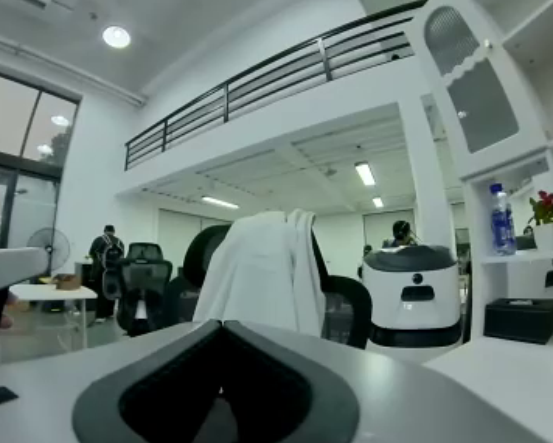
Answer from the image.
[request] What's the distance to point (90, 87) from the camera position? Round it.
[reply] 338 cm
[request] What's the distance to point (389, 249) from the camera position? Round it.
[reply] 126 cm
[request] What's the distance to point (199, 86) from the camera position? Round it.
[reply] 337 cm
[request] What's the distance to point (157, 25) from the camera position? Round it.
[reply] 303 cm
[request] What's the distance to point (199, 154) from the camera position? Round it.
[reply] 293 cm
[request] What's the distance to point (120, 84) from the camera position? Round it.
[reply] 379 cm
